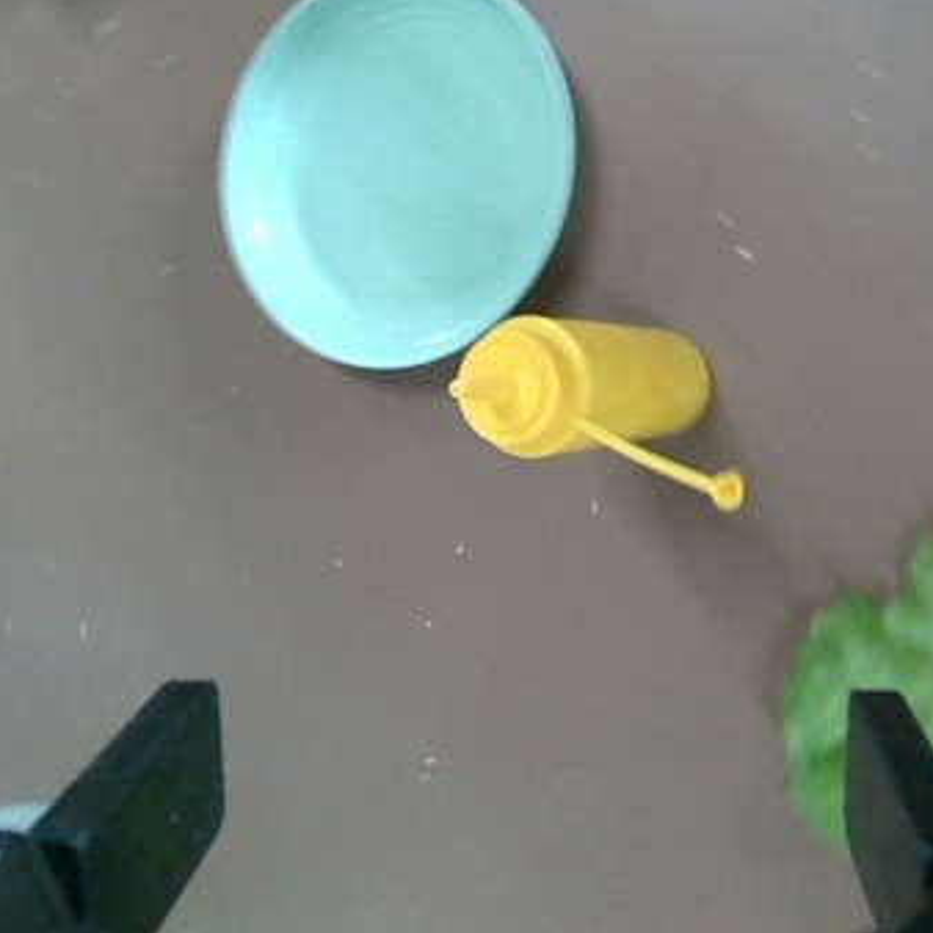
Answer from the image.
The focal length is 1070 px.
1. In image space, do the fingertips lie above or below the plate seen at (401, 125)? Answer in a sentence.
In the image, the fingertips are below the plate seen at (401, 125).
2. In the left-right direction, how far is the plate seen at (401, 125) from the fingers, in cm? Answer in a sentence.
The lateral move that lines the hand up with the plate seen at (401, 125) is 9.3 cm to the left.
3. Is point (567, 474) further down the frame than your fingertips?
No.
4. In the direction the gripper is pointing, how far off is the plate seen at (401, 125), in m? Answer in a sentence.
Ignoring sideways offset, the plate seen at (401, 125) is ahead of the fingertips along the tool axis by 0.392 m.
